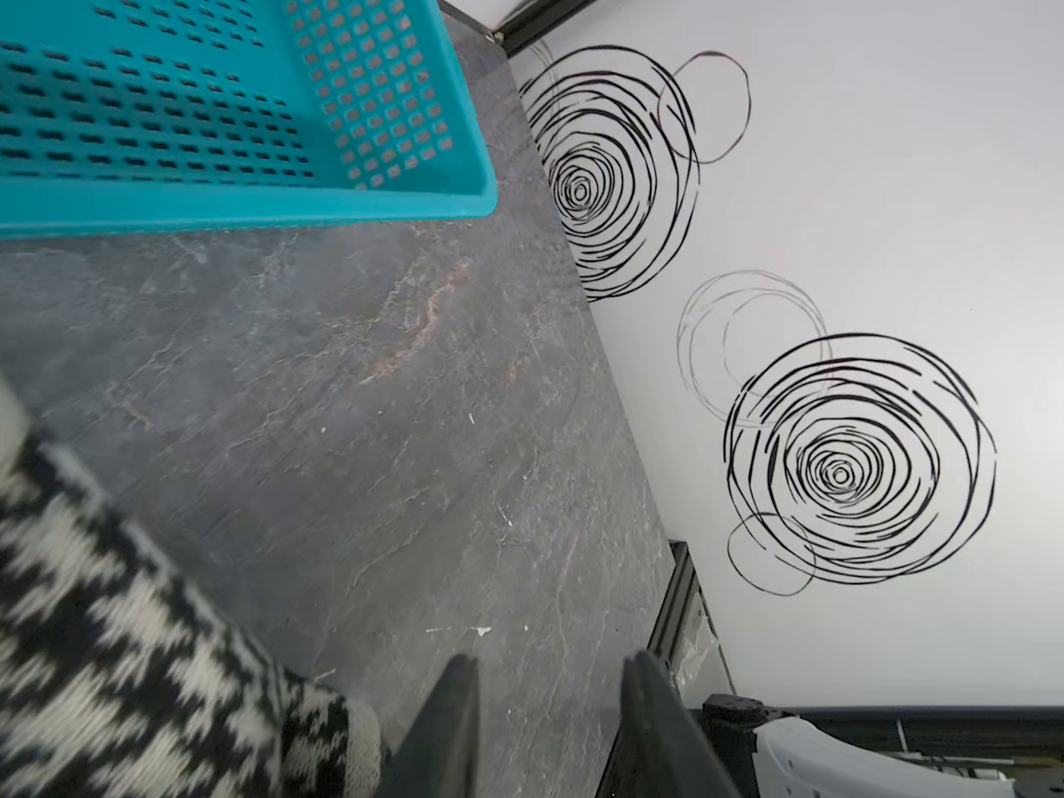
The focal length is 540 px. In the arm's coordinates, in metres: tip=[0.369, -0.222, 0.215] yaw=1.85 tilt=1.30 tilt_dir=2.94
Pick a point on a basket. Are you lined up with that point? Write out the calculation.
Basket: at (66, 57)
Spot straight below the gripper: (163, 694)
Error right in the picture ≈ -0.091 m
Error up in the picture ≈ 0.231 m
Picture right, in the arm's axes = (cos(yaw), sin(yaw)) = (cos(1.85), sin(1.85)) = (-0.276, 0.961)
Picture up, in the arm's axes = (-sin(yaw), cos(yaw)) = (-0.961, -0.276)
Move = error right × picture right + error up × picture up = -0.091 × (-0.276, 0.961) + 0.231 × (-0.961, -0.276) = (-0.197, -0.151) m
New position = tip + move = (0.369, -0.222) + (-0.197, -0.151) = (0.172, -0.373) m
Length of the move = √((-0.197)² + (-0.151)²) = 0.248 m
Lined up (within 0.02 m)? 0.248 ≥ 0.02, so no
